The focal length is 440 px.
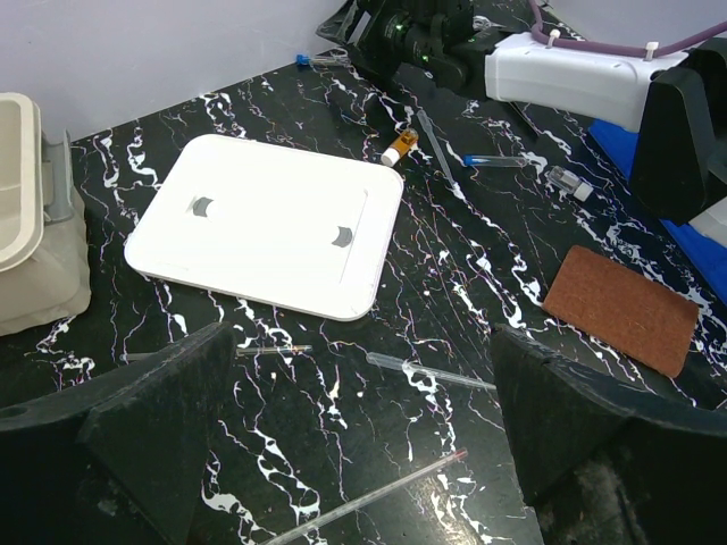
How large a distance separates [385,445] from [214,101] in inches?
21.21

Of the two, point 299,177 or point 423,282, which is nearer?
point 423,282

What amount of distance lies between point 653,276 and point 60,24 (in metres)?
0.746

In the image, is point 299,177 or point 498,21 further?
point 498,21

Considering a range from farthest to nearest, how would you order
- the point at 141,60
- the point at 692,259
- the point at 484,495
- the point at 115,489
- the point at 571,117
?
the point at 571,117, the point at 141,60, the point at 692,259, the point at 484,495, the point at 115,489

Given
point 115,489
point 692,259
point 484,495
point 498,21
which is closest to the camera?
point 115,489

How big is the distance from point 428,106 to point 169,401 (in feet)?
2.077

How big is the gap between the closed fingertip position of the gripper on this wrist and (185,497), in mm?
69

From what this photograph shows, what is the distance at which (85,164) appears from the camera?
0.592 metres

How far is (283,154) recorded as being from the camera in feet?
1.905

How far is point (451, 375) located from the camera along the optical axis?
0.450 metres

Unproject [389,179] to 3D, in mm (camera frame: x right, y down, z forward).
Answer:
(30, -122, 560)

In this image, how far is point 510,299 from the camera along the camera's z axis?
498 millimetres

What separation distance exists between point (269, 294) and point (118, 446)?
40.8 cm

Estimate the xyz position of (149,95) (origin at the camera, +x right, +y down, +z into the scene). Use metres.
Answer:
(-0.305, -0.255, 0.620)

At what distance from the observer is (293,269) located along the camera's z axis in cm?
50.8

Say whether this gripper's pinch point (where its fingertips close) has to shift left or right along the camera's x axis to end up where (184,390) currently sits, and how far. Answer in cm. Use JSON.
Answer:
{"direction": "left", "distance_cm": 4.3}

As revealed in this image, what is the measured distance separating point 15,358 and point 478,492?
1.597 ft

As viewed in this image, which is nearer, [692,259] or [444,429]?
[444,429]

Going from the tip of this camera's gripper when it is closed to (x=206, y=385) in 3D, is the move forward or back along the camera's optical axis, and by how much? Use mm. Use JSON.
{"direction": "back", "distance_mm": 26}

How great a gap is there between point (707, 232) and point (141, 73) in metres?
0.677

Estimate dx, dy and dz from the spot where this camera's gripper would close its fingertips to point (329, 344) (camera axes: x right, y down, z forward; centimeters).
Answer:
(-3.5, 5.3, 32.0)

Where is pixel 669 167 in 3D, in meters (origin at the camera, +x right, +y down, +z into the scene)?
(0.255, -0.091, 0.366)

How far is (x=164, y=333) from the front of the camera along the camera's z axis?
474 millimetres

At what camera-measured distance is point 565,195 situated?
1.874 feet

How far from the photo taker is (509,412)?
129 millimetres

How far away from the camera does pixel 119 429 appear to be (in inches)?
3.19
